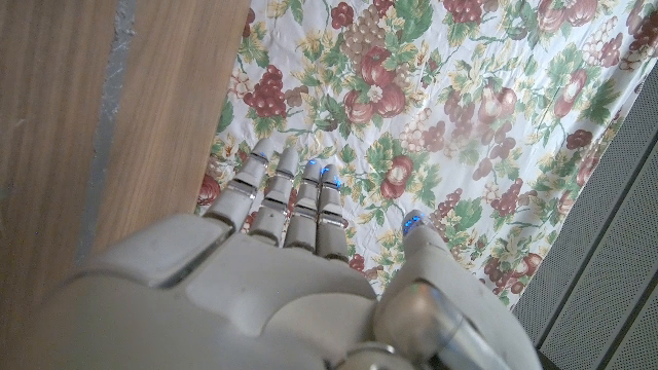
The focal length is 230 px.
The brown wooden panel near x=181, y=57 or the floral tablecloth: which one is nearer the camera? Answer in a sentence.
Between the brown wooden panel near x=181, y=57 and the floral tablecloth, the one more in the foreground is the brown wooden panel.
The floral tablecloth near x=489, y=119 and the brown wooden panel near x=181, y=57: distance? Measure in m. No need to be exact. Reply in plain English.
Straight-line distance, the floral tablecloth near x=489, y=119 to the brown wooden panel near x=181, y=57: 0.57 metres.
